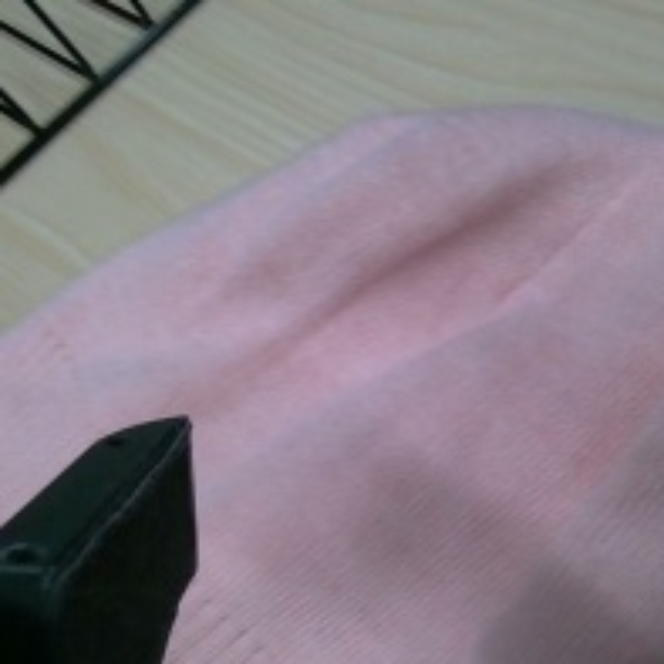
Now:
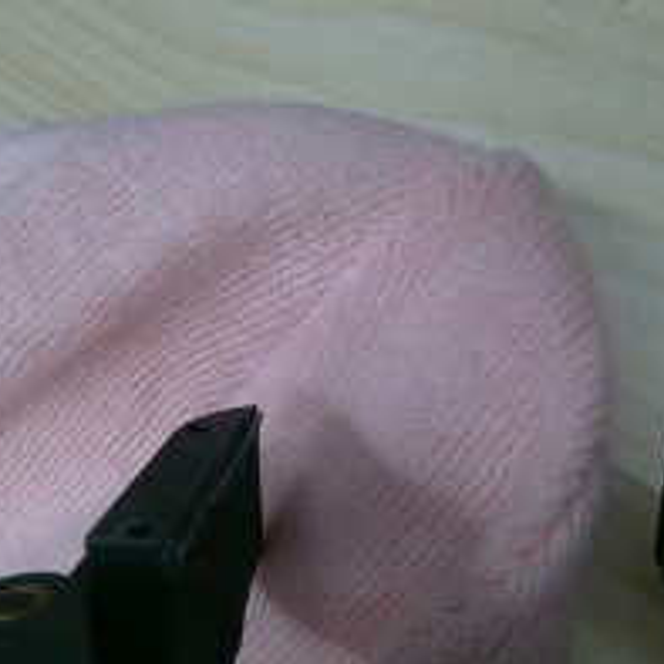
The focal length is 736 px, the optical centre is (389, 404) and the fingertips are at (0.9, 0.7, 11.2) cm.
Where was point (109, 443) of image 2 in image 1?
[426, 317]
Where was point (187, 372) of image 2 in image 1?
[488, 268]
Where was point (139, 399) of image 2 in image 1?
[452, 286]
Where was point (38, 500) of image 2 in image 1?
[364, 357]
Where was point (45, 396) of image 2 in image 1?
[386, 281]
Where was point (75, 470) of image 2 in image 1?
[396, 336]
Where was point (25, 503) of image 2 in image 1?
[354, 359]
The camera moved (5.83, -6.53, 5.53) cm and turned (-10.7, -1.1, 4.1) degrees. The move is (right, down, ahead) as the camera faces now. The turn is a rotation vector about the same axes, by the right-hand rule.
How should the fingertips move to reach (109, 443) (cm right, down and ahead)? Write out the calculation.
In image 1: (426, 317)
Lens distortion: small
With the camera's turn undone = (426, 317) rotated by (10.7, 1.1, -4.1) degrees = (430, 170)
Parallax in x = 430 - 109 = 321 px
Pixels from centre = 430 - 389 = 41 px
Depth = (focal length * move right - pixels from centre * move ahead) / parallax = (736 * 5.83 - 41 * 5.53) / 321 = (4290.88 - 226.73) / 321 = 4064.15 / 321 = 12.7 cm
Right of the camera = (x - centre x) * depth / focal length = (109 - 389) * 12.7 / 736 = -4.8 cm
Down from the camera = (y - centre y) * depth / focal length = (443 - 404) * 12.7 / 736 = 0.7 cm
From the fingertips = (right, down, depth) - fingertips = (-4.8, 0.7, 12.7) - (0.9, 0.7, 11.2) = (-5.7, 0.0, 1.5) cm
Between the fingers? no
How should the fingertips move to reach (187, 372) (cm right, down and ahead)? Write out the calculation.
In image 1: (488, 268)
Lens distortion: small
With the camera's turn undone = (488, 268) rotated by (10.7, 1.1, -4.1) degrees = (493, 111)
Parallax in x = 493 - 187 = 306 px
Pixels from centre = 493 - 389 = 104 px
Depth = (focal length * move right - pixels from centre * move ahead) / parallax = (736 * 5.83 - 104 * 5.53) / 306 = (4290.88 - 575.12) / 306 = 3715.76 / 306 = 12.1 cm
Right of the camera = (x - centre x) * depth / focal length = (187 - 389) * 12.1 / 736 = -3.3 cm
Down from the camera = (y - centre y) * depth / focal length = (372 - 404) * 12.1 / 736 = -0.5 cm
From the fingertips = (right, down, depth) - fingertips = (-3.3, -0.5, 12.1) - (0.9, 0.7, 11.2) = (-4.2, -1.2, 0.9) cm
Between the fingers? maybe
